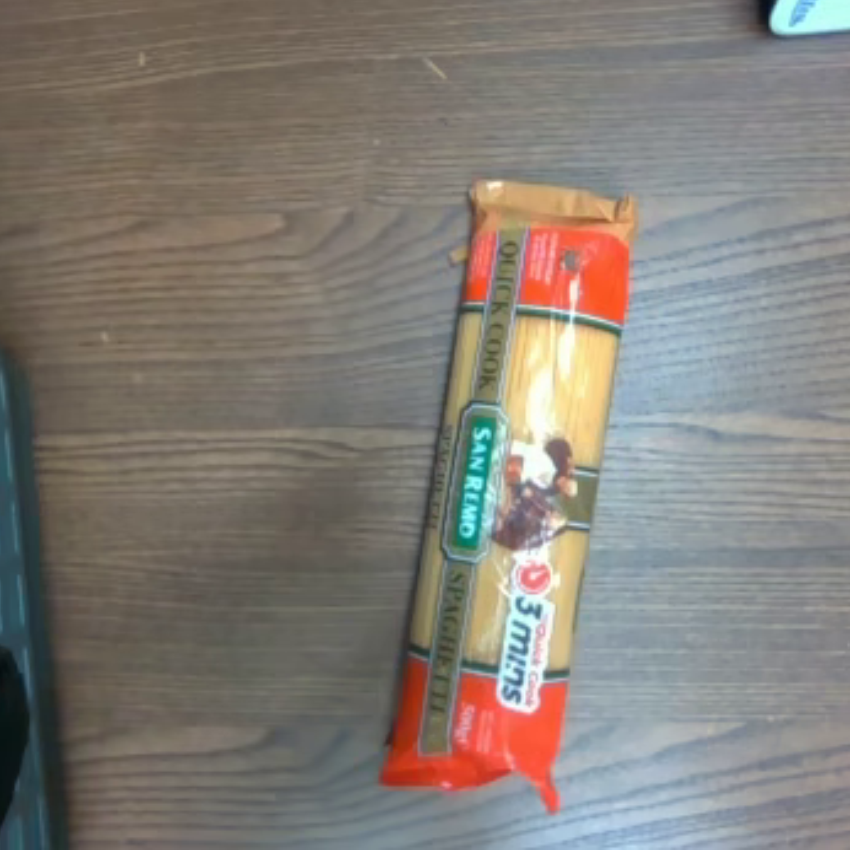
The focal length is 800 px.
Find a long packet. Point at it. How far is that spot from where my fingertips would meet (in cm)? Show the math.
Where the fingertips would meet: pixel (426, 692), depth ~ 9.5 cm
Long packet: pixel (517, 467), depth ~ 40.1 cm
Ahead = object depth - fingertip depth = 40.1 - 9.5 = 30.6 cm
Right of the fingertips ~ 4.3 cm
Down from the fingertips ~ -0.5 cm
Total distance = sqrt(ahead**2 + right**2 + down**2) = sqrt(30.6**2 + 4.3**2 + (-0.5)**2) = 30.9 cm
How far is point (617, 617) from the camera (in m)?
0.43
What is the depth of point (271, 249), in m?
0.45
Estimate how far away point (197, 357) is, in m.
0.45
